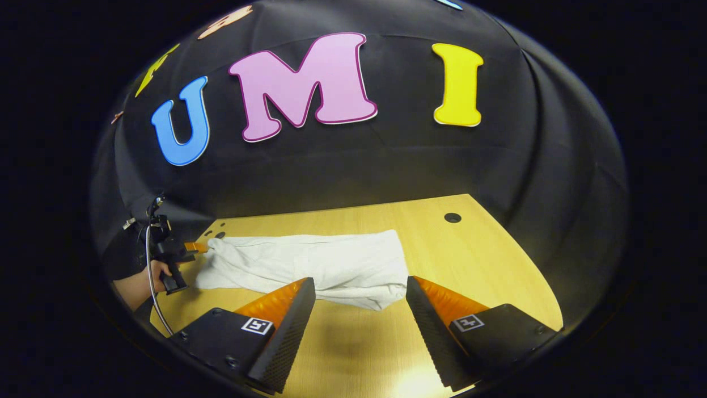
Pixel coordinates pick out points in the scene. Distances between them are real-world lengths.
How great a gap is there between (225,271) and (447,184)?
0.798m

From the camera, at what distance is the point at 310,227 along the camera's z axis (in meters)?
0.589

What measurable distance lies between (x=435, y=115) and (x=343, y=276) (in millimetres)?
527

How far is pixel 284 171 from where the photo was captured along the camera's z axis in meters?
0.531

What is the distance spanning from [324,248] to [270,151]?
0.350 meters

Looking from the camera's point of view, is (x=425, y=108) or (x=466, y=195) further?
(x=466, y=195)

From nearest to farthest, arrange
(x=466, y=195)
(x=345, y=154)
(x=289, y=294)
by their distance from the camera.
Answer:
(x=289, y=294) < (x=345, y=154) < (x=466, y=195)

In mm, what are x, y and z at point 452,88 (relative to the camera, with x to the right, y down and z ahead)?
(279, -355, 365)

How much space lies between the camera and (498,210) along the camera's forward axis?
2.122ft

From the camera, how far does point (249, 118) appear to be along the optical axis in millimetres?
399

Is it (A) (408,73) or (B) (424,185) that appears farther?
(B) (424,185)

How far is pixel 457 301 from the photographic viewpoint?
8.6 centimetres

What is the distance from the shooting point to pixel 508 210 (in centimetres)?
60.8

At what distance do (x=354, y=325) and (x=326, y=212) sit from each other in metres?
0.466

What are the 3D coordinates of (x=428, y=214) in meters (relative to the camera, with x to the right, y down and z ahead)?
(0.252, 0.058, 0.572)

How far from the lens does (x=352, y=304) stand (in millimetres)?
316

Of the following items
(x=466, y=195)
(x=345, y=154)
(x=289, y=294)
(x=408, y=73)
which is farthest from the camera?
(x=466, y=195)

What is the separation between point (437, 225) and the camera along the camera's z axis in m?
0.514

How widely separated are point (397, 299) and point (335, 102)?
53.4cm

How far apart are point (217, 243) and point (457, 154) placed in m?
0.866

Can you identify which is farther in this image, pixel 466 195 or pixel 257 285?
pixel 466 195

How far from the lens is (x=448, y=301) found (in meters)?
0.089

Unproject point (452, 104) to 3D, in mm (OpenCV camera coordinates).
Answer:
(282, -309, 400)
